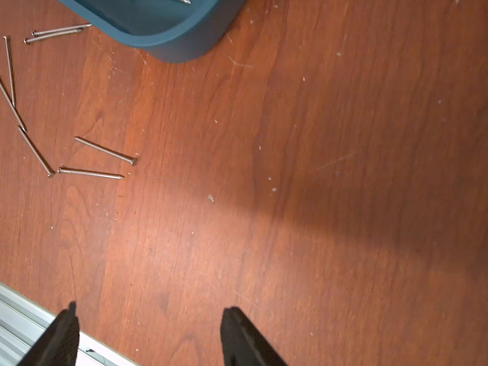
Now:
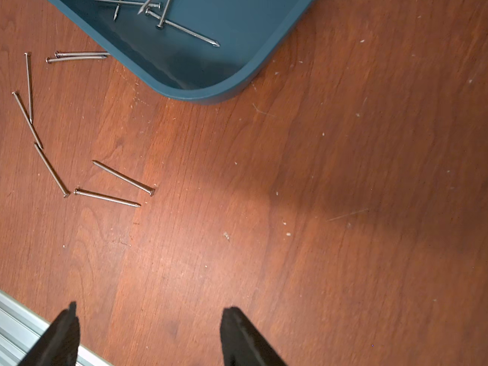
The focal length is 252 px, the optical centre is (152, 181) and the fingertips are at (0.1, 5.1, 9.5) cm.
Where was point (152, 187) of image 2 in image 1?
[134, 157]
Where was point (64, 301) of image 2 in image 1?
[55, 285]
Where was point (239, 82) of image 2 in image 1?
[202, 18]
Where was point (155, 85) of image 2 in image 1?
[122, 37]
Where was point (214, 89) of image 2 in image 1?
[177, 30]
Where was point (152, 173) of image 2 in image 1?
[133, 142]
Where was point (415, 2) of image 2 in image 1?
out of view
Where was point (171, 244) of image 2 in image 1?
[156, 213]
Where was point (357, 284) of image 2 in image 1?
[350, 235]
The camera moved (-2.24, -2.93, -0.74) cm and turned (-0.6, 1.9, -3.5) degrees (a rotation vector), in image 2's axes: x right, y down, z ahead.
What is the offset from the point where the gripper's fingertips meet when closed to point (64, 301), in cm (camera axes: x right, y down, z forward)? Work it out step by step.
In image 1: (55, 285)
Lens distortion: small
Without the rotation = (55, 285) rotated by (0.6, -1.9, 3.5) degrees = (40, 277)
Shift in x = 40 - 64 = -24 px
Pixels from centre = 40 - 152 = -112 px
Depth = (focal length × move right - pixels from centre × move ahead) / shift = (252 × (-2.24) - (-112) × (-0.74)) / (-24) = (-564.48 - 82.88) / (-24) = -647.36 / (-24) = 27.0 cm
Right of the camera ≈ -9.4 cm
Down from the camera ≈ 12.1 cm
Offset = (right, down, depth) - fingertips = (-9.4, 12.1, 27.0) - (0.1, 5.1, 9.5) = (-9.5, 7.0, 17.5) cm
If I closed now, would that point be between the fingertips? no
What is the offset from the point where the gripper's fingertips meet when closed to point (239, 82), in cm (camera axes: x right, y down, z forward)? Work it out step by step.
In image 1: (202, 18)
Lens distortion: small
Without the rotation = (202, 18) rotated by (0.6, -1.9, 3.5) degrees = (204, 18)
Shift in y = 18 - 82 = -64 px
Pixels from centre = 18 - 181 = -163 px
Depth = (focal length × move down - pixels from centre × move ahead) / shift = (252 × (-2.93) - (-163) × (-0.74)) / (-64) = (-738.36 - 120.62) / (-64) = -858.98 / (-64) = 13.4 cm
Right of the camera ≈ 4.6 cm
Down from the camera ≈ -4.9 cm
Offset = (right, down, depth) - fingertips = (4.6, -4.9, 13.4) - (0.1, 5.1, 9.5) = (4.5, -10.0, 3.9) cm
If I closed now, would that point be between the fingertips? no
